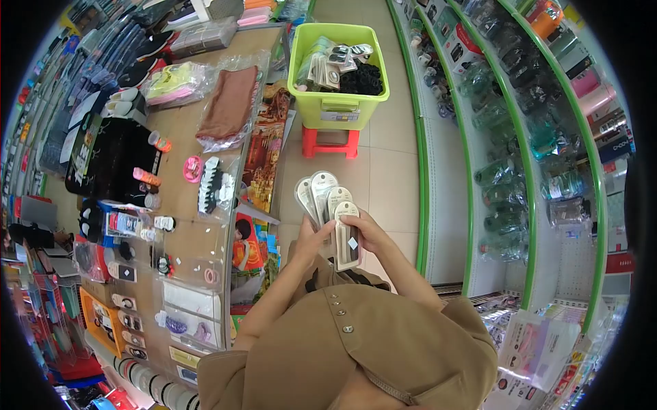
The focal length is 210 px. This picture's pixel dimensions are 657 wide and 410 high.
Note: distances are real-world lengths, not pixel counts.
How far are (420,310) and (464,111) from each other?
1208 millimetres

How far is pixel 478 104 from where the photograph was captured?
882 mm

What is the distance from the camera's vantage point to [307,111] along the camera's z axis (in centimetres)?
85.1

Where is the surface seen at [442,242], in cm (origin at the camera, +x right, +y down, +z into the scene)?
(79.2, 23.8, 117.2)

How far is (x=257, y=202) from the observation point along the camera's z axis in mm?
1168

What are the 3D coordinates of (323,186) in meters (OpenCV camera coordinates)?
(0.008, -0.040, 0.438)

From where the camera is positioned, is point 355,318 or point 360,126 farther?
point 360,126

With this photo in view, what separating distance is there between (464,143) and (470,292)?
77.9 cm

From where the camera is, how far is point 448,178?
4.112ft

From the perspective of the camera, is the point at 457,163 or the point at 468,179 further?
the point at 457,163

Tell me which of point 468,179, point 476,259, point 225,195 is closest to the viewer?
point 225,195

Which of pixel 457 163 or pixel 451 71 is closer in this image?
pixel 451 71

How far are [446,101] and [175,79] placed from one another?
67.59 inches

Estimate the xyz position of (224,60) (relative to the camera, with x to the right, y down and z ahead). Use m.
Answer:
(-0.401, -0.614, 0.660)

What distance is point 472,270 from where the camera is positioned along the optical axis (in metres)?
0.790

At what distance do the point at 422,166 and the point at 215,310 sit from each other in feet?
4.736

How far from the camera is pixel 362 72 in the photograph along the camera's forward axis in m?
0.673

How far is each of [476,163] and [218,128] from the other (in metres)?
1.210

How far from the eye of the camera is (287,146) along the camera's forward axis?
1413mm

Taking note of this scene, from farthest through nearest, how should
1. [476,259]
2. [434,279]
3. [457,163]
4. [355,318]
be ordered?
[457,163] > [434,279] > [476,259] > [355,318]

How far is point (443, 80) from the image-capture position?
1246 mm

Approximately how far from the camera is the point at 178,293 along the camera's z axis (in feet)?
1.908

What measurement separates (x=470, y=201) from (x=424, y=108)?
0.853 m
